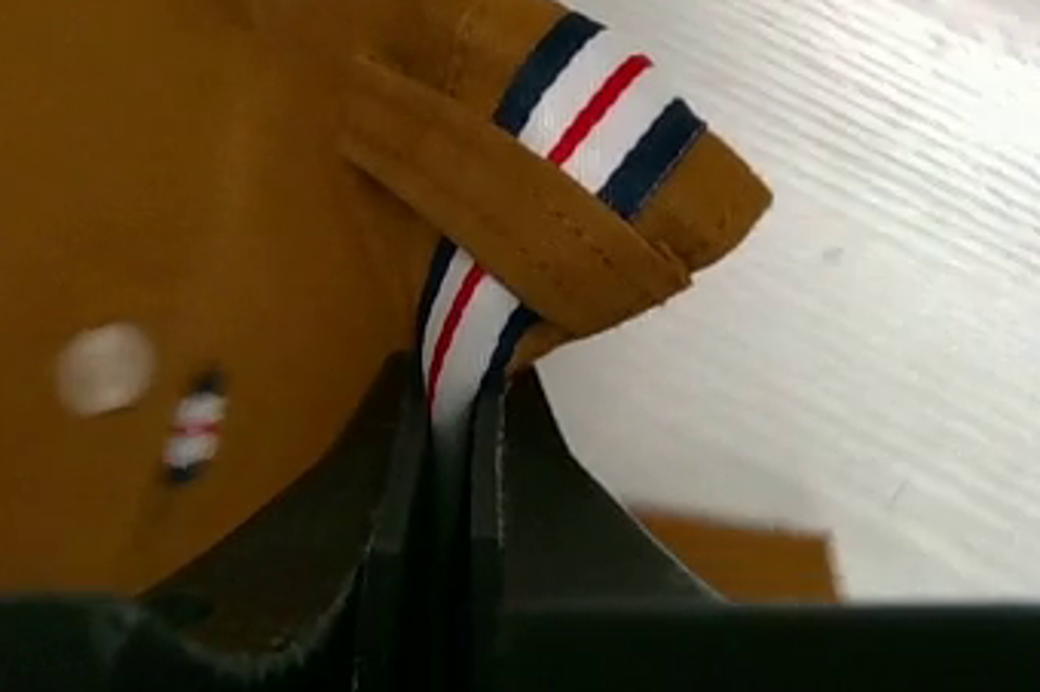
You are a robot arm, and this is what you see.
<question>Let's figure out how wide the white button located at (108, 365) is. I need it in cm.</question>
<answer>1.8 cm</answer>
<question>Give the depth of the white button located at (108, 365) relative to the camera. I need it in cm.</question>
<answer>21.5 cm</answer>
